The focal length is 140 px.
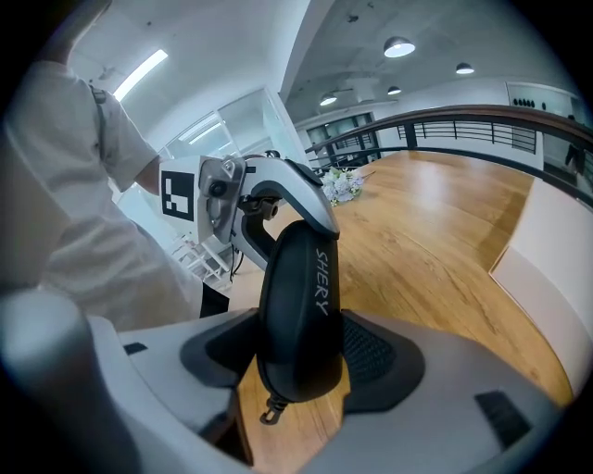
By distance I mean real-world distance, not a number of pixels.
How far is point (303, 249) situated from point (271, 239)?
0.065 meters

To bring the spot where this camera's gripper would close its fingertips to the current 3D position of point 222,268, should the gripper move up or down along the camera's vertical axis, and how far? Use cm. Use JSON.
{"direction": "down", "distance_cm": 37.2}

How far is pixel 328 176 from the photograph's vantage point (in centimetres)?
40.4

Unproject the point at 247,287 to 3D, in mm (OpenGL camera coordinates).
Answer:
(-116, -105, -298)

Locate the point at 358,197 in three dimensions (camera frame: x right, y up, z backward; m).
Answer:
(0.181, 0.134, -0.397)

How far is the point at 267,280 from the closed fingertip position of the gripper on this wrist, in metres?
0.029

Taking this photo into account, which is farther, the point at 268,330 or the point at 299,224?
the point at 299,224

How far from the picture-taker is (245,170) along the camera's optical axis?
0.124 metres

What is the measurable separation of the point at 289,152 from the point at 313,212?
2.922 meters

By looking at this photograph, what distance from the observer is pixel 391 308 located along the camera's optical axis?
0.144m

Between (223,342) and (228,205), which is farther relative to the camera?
(228,205)

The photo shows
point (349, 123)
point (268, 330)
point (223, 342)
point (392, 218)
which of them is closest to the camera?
point (223, 342)

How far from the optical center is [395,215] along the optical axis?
26.7cm

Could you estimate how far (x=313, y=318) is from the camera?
0.299 feet

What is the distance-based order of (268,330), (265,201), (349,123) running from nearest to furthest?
(268,330)
(265,201)
(349,123)

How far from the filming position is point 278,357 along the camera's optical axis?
0.077 metres

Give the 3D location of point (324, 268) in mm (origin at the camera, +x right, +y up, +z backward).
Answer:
(21, -23, -111)

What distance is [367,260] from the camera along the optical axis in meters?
0.217

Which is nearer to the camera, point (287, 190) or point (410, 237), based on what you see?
point (287, 190)

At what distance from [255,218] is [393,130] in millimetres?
6655

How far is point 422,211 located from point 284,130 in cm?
264.7

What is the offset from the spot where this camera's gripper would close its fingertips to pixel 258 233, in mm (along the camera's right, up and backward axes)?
(-41, 62, -53)

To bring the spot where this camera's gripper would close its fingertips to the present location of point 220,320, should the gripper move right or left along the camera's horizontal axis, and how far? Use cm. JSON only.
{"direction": "left", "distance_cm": 4.4}

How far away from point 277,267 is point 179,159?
0.474 feet

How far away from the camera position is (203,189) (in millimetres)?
112

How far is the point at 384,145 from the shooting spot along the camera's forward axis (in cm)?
428.2
